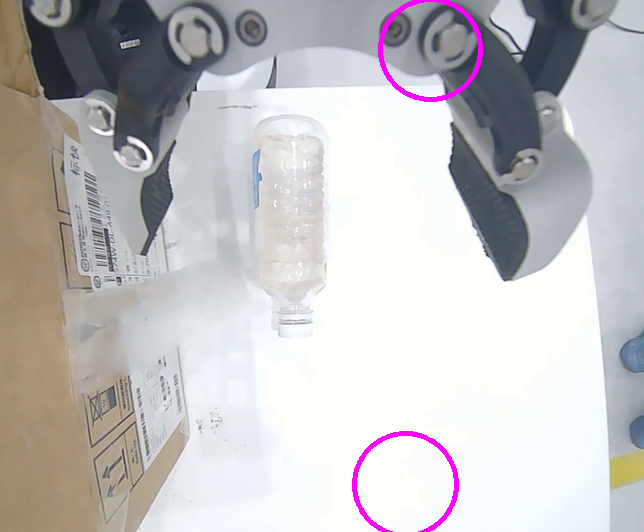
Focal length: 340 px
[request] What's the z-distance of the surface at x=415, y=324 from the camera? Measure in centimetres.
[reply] ~33.0 cm
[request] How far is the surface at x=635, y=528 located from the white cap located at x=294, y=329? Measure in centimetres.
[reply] ~150.4 cm
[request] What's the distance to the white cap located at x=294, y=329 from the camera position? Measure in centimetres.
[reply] ~28.5 cm
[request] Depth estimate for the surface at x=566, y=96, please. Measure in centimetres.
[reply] ~106.1 cm
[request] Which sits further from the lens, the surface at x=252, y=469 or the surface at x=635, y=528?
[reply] the surface at x=635, y=528
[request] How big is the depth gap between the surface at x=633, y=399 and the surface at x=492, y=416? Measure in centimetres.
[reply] ~69.6 cm
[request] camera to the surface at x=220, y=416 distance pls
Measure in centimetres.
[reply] ~30.5 cm
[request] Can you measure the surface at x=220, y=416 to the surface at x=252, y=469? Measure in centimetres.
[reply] ~5.7 cm
